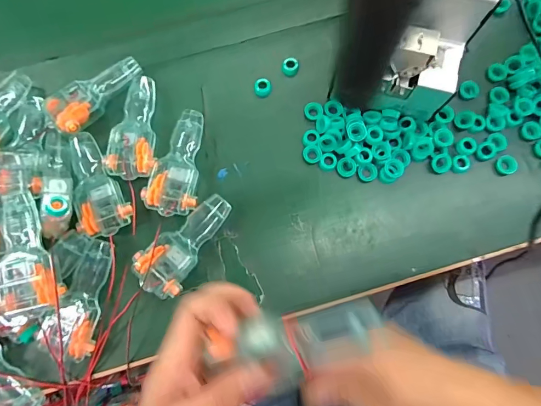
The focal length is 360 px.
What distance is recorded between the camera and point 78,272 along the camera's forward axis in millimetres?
395

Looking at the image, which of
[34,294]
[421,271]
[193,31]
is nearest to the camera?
[34,294]

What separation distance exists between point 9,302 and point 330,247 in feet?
1.09

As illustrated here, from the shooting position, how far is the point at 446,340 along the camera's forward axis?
20.97 inches

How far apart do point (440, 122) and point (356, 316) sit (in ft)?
0.98

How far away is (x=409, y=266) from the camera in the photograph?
40.9 centimetres

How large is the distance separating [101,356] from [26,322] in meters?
0.08

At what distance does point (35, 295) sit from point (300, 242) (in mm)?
276

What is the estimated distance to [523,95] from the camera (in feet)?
1.46

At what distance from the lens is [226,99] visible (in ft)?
1.52

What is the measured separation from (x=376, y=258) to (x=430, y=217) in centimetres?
7.9

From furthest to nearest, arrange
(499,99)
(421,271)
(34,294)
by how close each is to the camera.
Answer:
(499,99)
(421,271)
(34,294)

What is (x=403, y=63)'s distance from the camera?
1.217ft

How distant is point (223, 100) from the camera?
46.4cm

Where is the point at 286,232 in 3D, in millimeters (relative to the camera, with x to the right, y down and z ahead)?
(18, 34, 421)

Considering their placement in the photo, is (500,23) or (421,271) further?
(500,23)

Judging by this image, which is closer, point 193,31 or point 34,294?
point 34,294

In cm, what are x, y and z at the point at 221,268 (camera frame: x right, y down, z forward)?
(-5.6, 7.3, 41.2)

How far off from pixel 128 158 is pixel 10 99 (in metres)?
0.16

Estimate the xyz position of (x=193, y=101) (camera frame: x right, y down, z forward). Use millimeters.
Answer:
(-97, -128, 461)

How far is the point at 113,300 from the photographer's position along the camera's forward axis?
1.291 feet

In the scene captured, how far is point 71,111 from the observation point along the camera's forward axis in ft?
1.38
